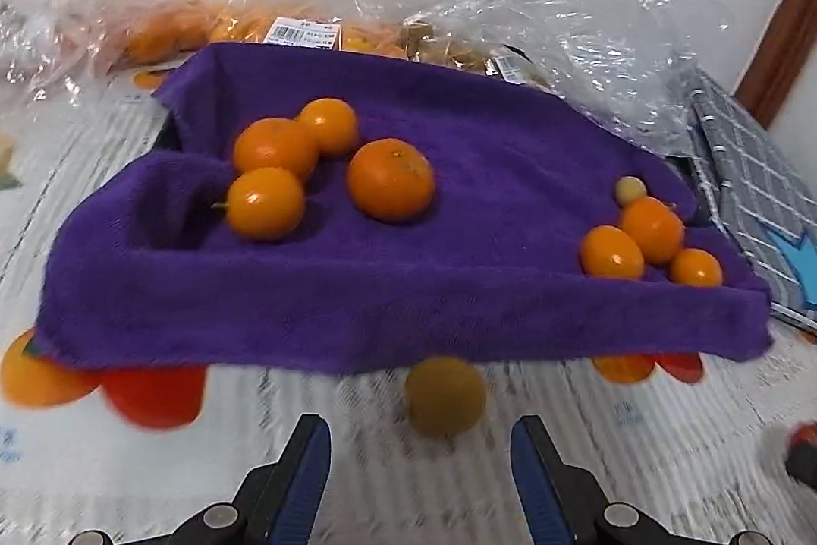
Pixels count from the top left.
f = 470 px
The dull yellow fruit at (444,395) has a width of 2.7 cm.
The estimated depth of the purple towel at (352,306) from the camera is 15.2 cm.
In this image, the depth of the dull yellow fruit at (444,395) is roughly 14.9 cm.
